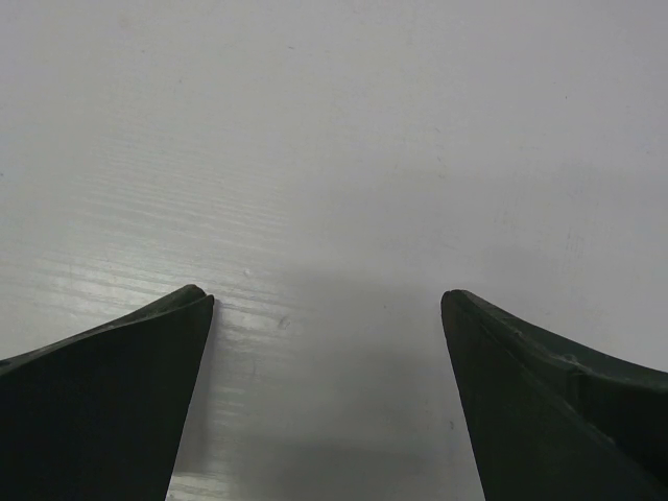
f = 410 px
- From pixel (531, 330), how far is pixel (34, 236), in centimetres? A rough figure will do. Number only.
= 17
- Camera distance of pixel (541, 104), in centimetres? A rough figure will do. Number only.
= 20
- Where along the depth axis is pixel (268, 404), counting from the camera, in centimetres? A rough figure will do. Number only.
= 15
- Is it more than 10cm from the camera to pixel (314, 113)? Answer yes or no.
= yes
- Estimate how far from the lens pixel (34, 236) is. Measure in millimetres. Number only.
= 156
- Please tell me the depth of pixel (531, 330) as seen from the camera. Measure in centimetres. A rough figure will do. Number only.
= 10
